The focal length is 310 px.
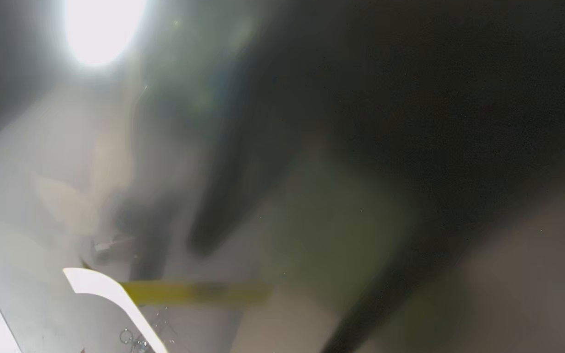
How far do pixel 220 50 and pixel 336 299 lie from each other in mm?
73

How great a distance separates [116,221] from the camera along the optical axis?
0.118 metres

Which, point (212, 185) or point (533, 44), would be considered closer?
point (533, 44)

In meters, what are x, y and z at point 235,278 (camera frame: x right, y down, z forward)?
(-0.017, 0.034, 0.108)

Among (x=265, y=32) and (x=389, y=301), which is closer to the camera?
(x=265, y=32)

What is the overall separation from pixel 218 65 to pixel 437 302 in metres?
0.076

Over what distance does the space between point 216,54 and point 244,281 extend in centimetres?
7.1

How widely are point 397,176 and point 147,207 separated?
8.1 centimetres

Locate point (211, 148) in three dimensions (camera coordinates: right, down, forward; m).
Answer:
(-0.020, -0.007, 0.084)

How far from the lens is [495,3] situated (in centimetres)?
5.5

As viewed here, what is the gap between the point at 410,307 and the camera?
88 mm

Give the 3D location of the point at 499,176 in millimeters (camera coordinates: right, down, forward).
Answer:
(39, 0, 66)

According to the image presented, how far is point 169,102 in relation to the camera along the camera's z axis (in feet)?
0.267

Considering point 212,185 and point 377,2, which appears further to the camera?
point 212,185

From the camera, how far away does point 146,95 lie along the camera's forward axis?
83mm

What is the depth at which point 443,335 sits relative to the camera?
0.089 metres

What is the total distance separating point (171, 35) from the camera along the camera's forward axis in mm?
72

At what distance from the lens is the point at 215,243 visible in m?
0.103

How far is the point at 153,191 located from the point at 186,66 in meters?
0.045

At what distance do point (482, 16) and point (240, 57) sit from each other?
4.2 cm

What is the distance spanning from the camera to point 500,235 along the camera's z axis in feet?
0.234
